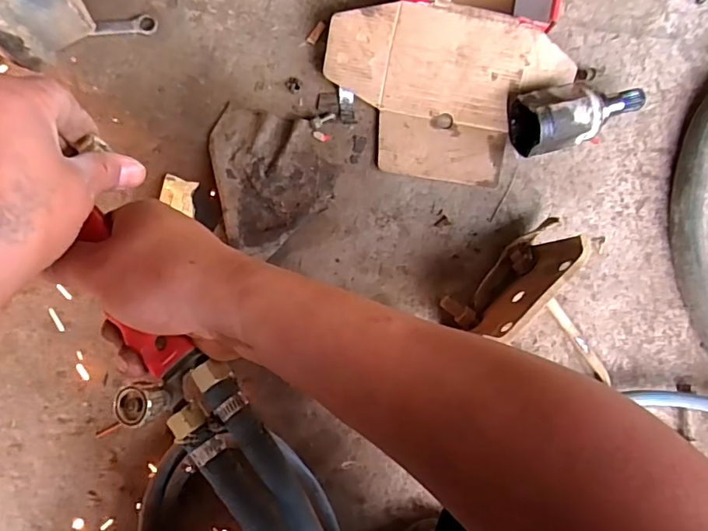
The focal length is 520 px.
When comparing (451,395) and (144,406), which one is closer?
(451,395)

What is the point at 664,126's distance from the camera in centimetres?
67.3

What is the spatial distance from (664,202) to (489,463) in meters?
0.58

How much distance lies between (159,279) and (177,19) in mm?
470

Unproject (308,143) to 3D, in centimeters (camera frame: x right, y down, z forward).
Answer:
(-5.4, -14.5, 62.2)

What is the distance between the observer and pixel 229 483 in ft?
0.94

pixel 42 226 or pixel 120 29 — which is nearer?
pixel 42 226

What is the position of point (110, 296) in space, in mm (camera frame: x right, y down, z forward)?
(-122, 15, 263)

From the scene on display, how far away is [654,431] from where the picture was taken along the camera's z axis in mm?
206

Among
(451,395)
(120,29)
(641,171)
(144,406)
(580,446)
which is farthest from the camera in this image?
(641,171)

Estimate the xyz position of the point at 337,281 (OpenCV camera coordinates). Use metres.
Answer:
(-0.020, 0.019, 0.618)

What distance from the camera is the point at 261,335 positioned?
25.7 centimetres

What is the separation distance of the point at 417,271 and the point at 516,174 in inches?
6.98

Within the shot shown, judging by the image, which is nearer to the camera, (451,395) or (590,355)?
(451,395)

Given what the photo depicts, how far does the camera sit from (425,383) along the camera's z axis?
0.755ft

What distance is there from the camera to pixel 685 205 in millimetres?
641

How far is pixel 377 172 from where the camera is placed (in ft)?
2.08

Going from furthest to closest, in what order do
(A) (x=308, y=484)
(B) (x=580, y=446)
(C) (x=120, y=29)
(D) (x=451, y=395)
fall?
(C) (x=120, y=29)
(A) (x=308, y=484)
(D) (x=451, y=395)
(B) (x=580, y=446)

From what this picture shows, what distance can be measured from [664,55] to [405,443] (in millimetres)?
685

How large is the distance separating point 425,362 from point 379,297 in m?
0.39

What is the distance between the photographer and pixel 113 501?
563 mm

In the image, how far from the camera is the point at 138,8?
0.60m

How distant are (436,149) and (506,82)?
114mm
